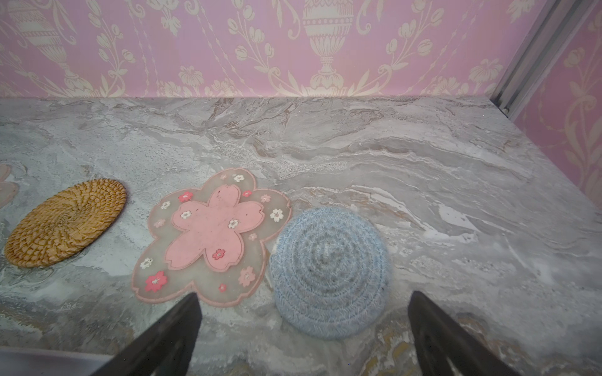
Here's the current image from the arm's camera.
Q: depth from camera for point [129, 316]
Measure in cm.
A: 16.9 cm
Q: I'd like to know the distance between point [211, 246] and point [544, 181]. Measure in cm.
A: 36.4 cm
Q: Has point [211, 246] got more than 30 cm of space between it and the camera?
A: No
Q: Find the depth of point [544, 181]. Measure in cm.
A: 23.5 cm
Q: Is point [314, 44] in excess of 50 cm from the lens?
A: No
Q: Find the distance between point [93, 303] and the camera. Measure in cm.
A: 17.8 cm
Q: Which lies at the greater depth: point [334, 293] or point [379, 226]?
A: Point [379, 226]
